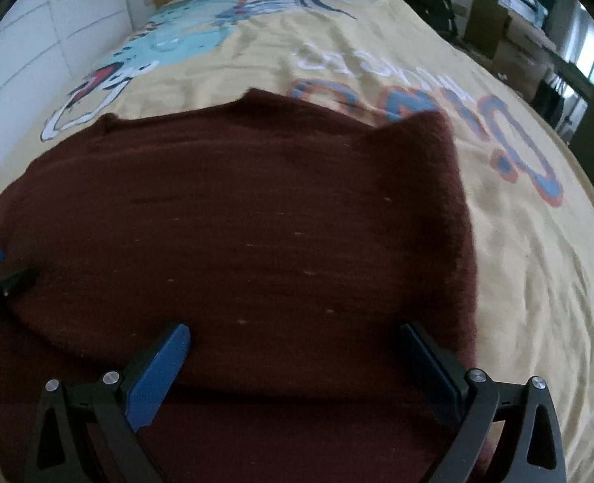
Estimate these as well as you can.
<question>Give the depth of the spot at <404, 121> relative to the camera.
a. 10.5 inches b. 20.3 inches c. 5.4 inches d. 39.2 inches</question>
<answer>c. 5.4 inches</answer>
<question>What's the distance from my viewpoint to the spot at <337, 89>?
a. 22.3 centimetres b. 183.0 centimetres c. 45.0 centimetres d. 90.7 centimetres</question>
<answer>a. 22.3 centimetres</answer>
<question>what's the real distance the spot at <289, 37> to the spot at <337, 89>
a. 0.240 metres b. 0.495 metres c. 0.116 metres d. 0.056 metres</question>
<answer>a. 0.240 metres</answer>
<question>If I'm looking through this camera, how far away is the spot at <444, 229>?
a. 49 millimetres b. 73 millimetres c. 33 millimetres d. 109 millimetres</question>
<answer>d. 109 millimetres</answer>
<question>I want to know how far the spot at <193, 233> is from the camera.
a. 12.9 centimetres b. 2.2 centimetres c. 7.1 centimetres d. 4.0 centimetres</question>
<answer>a. 12.9 centimetres</answer>
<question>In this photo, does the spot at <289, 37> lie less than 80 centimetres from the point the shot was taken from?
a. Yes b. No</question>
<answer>a. Yes</answer>
